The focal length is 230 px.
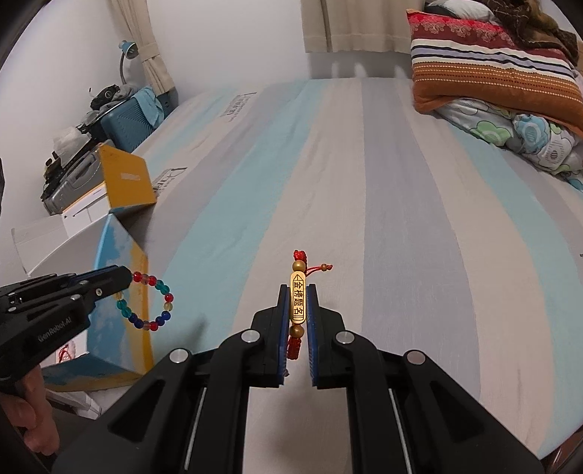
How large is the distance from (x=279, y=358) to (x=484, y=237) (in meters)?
0.37

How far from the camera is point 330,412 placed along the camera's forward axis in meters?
0.18

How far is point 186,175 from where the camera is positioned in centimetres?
55.6

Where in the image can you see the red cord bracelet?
[298,302]

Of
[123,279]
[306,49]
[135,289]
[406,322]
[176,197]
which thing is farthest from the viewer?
[306,49]

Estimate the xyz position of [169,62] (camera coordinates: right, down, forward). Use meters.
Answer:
(-0.725, -1.006, 0.899)

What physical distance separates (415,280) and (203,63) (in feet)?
4.48

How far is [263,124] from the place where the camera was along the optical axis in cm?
68.7

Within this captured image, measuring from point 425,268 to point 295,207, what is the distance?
22.8 cm

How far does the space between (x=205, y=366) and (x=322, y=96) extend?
0.93 metres

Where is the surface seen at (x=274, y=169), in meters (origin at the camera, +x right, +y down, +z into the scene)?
(-0.038, -0.147, 0.486)

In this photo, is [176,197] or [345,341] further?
[176,197]

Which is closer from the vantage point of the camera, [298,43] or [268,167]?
[268,167]

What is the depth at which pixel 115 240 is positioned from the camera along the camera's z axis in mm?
273

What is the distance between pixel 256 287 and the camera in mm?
293

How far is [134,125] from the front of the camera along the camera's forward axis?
34.54 inches

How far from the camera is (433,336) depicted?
0.678 ft

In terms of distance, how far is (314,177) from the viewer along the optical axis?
440 mm
